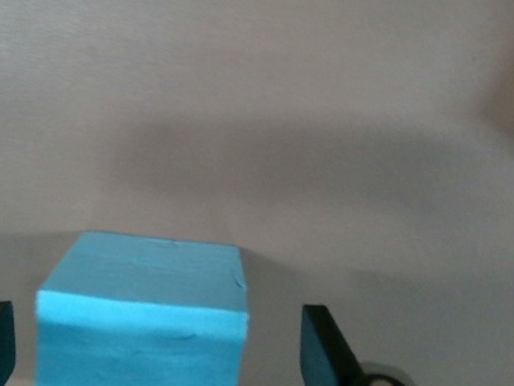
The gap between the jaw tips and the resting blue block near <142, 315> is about 2.4 cm.
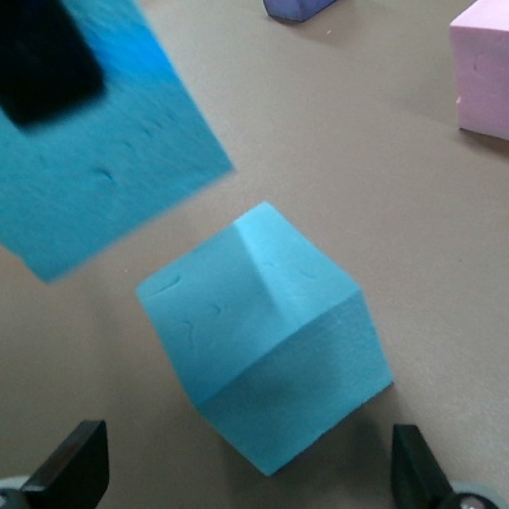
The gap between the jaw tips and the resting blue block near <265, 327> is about 4.2 cm.
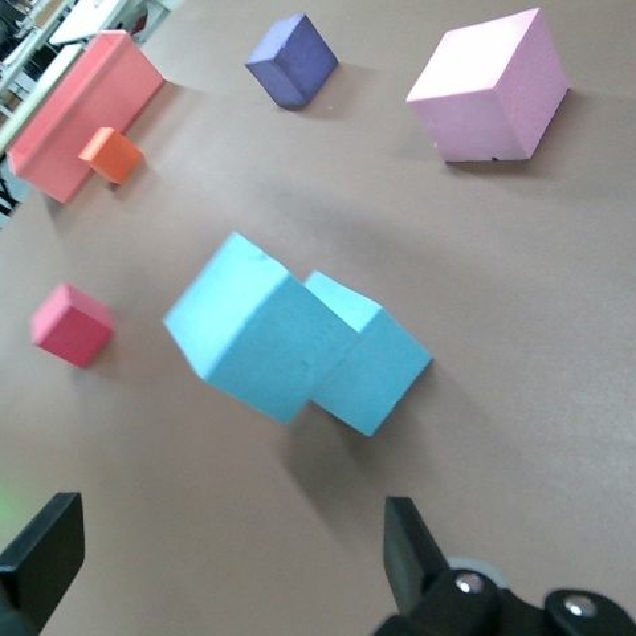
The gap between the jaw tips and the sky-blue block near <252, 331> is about 8.2 cm.
